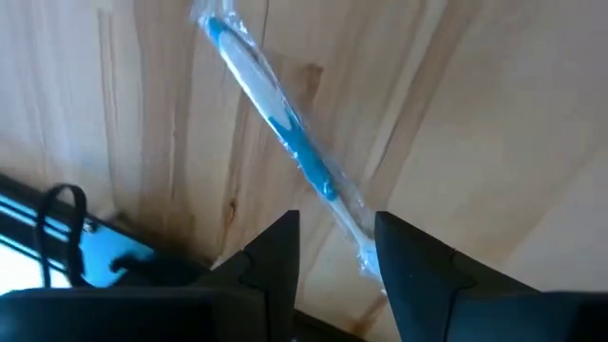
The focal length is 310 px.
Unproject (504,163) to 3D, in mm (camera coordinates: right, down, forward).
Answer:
(99, -5, 152)

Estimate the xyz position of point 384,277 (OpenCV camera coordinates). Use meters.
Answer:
(0.023, 0.031, 0.092)

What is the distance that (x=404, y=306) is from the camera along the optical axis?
3.06 inches

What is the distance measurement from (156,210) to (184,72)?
4.39 inches

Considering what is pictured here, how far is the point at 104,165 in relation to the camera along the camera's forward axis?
22.9 cm

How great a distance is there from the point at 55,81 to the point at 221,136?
12.7 centimetres

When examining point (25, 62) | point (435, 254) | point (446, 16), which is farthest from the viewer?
point (25, 62)

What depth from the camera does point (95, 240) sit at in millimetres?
240

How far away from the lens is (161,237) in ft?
0.803

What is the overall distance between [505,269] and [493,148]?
0.076m

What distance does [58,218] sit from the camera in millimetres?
249

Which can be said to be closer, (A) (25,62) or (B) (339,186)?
(B) (339,186)

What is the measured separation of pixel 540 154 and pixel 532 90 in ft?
0.104

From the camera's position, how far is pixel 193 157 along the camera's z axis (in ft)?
0.667

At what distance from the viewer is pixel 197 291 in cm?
3.7

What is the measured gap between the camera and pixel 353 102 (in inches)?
6.31

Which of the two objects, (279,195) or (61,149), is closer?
(279,195)

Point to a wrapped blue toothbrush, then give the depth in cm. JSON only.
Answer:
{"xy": [284, 133], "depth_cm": 17.4}
